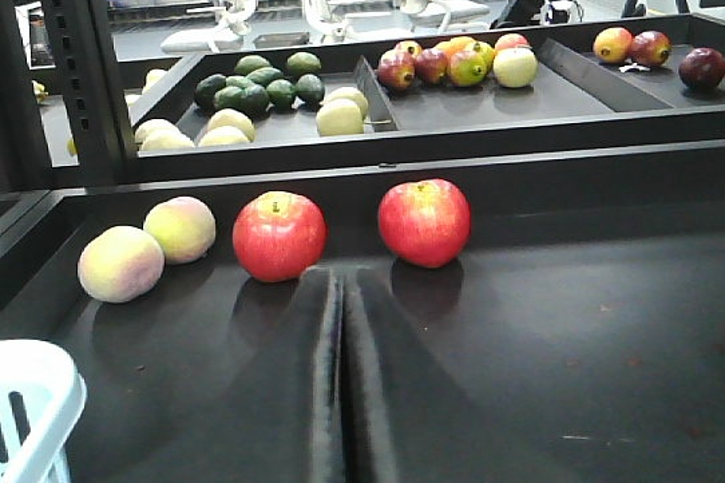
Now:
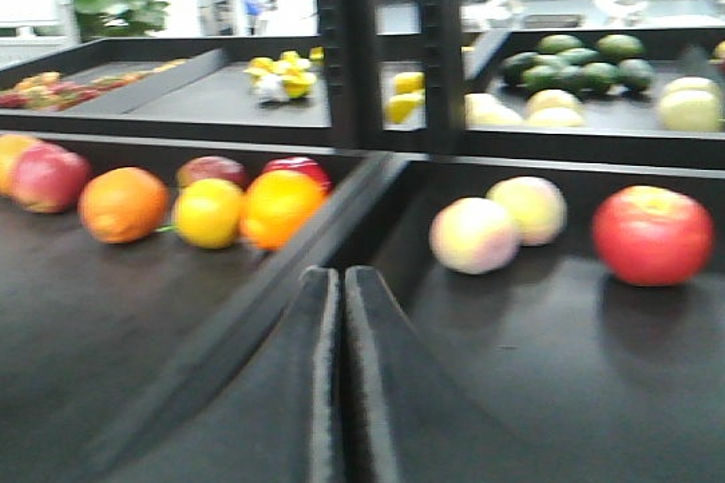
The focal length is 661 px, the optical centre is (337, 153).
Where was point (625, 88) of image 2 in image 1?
[301, 102]
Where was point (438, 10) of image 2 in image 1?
[70, 43]
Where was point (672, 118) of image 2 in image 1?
[323, 125]
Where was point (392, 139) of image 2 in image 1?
[57, 176]
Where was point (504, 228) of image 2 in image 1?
[145, 251]
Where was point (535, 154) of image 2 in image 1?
[200, 173]
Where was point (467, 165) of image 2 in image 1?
[123, 193]
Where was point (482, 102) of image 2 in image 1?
[157, 128]
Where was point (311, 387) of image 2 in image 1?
on the gripper
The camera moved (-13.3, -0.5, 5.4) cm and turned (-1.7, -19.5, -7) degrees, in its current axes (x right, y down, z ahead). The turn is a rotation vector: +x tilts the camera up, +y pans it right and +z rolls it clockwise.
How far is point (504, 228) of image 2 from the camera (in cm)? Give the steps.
In image 1: (145, 251)
Lens distortion: small
Without the rotation = (145, 251) rotated by (1.7, 19.5, 7) degrees = (366, 218)
Shift in x = 366 - 504 = -138 px
Pixels from centre = 366 - 337 = 29 px
Depth = (focal length * move right - pixels from centre * move ahead) / shift = (661 * (-13.3) - 29 * 5.4) / (-138) = (-8791.3 - 156.6) / (-138) = -8947.9 / (-138) = 64.8 cm
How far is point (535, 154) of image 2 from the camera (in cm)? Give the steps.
In image 1: (200, 173)
Lens distortion: small
Without the rotation = (200, 173) rotated by (1.7, 19.5, 7) degrees = (427, 150)
Shift in x = 427 - 535 = -108 px
Pixels from centre = 427 - 337 = 90 px
Depth = (focal length * move right - pixels from centre * move ahead) / shift = (661 * (-13.3) - 90 * 5.4) / (-108) = (-8791.3 - 486) / (-108) = -9277.3 / (-108) = 85.9 cm
